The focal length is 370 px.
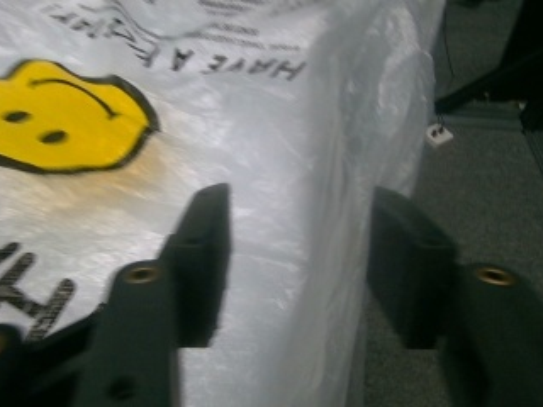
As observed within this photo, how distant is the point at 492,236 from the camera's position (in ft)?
3.178

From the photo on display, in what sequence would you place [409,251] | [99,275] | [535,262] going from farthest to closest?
[535,262], [99,275], [409,251]

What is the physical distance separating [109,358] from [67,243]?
0.117 metres

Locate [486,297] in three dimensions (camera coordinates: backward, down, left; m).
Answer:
(-0.069, 0.018, -0.040)

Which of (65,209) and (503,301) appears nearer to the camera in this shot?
(503,301)

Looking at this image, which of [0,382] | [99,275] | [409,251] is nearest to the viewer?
[0,382]

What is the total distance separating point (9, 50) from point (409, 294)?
0.917 ft

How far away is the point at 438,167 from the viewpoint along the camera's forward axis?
1.115 metres

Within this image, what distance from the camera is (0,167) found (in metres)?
0.176

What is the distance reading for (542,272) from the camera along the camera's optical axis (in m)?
0.905

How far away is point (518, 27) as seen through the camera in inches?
42.79

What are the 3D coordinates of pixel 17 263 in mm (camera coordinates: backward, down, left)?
(-139, 23, 97)

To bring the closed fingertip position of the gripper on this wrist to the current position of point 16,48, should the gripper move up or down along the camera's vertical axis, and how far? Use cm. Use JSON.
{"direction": "up", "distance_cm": 10.8}

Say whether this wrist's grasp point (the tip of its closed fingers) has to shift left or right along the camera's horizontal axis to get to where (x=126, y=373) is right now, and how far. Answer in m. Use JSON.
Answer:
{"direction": "left", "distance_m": 0.027}

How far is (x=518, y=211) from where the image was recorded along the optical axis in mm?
1014

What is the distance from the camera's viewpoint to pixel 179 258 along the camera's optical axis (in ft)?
0.253

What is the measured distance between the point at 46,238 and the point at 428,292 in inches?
5.79

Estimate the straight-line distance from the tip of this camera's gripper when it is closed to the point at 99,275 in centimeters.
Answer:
7.6

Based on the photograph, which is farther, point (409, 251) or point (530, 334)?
point (409, 251)

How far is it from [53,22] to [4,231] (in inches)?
6.47

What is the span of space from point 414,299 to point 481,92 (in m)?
1.349

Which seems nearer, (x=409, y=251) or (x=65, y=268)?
(x=409, y=251)

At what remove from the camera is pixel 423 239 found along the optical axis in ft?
0.267

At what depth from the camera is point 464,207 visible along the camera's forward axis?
1.023m

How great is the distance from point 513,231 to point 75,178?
3.565ft

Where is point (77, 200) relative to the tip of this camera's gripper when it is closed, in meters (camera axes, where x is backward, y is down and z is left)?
(-0.054, -0.008, 0.096)

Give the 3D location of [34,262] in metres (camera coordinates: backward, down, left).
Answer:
(-0.140, 0.022, 0.091)
